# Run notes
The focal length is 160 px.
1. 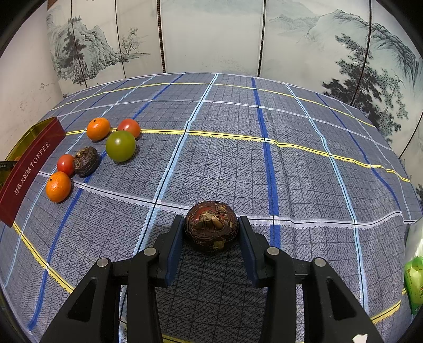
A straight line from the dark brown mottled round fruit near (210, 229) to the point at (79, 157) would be 18 cm long.
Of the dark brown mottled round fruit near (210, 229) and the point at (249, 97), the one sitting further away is the point at (249, 97).
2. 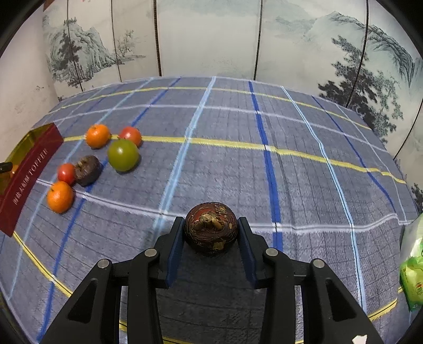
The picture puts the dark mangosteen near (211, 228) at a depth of 10 cm.
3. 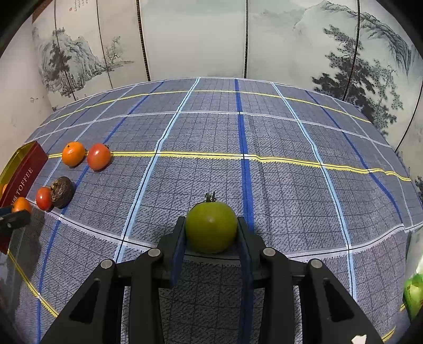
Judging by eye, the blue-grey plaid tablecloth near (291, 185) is 15 cm from the camera.
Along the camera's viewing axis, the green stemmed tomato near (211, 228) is 10 cm out.
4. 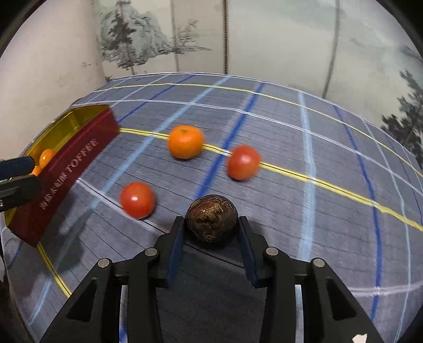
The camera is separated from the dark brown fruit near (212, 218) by 10 cm.
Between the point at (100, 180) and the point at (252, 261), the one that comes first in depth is the point at (252, 261).
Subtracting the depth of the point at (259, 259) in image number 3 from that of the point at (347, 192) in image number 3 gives 6 cm.
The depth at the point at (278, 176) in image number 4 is 16 cm.
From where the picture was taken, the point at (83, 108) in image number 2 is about 33 cm away.
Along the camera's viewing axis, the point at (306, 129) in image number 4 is 22 cm out.
